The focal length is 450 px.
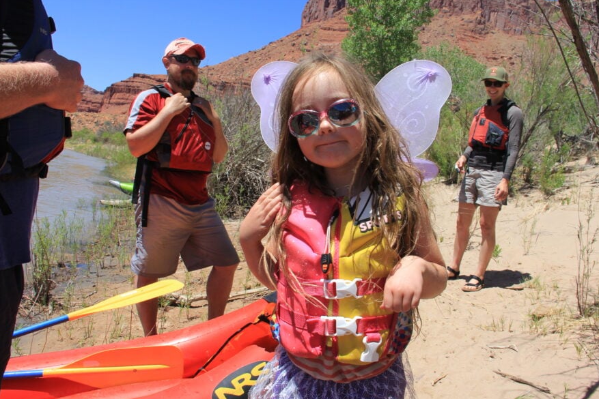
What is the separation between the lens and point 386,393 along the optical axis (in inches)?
50.5

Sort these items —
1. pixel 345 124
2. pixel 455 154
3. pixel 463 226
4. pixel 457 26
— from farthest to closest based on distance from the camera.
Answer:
pixel 457 26 → pixel 455 154 → pixel 463 226 → pixel 345 124

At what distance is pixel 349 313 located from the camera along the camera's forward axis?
1229 millimetres

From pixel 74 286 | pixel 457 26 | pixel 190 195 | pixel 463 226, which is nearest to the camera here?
pixel 190 195

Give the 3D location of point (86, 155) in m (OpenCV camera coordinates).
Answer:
(-13.27, -2.77, 28.23)

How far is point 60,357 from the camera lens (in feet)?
7.13

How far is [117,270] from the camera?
528 cm

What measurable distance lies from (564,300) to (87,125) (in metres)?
78.8

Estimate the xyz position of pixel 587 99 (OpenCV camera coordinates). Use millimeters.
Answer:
(4859, -1697, 7695)

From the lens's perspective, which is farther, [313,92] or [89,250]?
[89,250]

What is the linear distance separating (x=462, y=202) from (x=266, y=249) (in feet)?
9.93

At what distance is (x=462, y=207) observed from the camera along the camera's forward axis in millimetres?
4002

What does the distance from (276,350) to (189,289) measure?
3162 mm

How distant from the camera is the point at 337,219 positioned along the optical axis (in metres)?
1.30

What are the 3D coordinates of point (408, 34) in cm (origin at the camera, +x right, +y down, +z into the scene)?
(606, -916, 2520)

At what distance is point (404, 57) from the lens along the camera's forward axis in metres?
24.8

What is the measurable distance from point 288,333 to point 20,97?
993mm

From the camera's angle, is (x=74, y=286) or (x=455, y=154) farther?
(x=455, y=154)

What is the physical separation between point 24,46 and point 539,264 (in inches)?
170

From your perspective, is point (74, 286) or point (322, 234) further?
point (74, 286)

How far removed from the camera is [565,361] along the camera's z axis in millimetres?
2503

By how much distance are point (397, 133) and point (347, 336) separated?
2.06 ft

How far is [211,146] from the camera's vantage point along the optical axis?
279cm
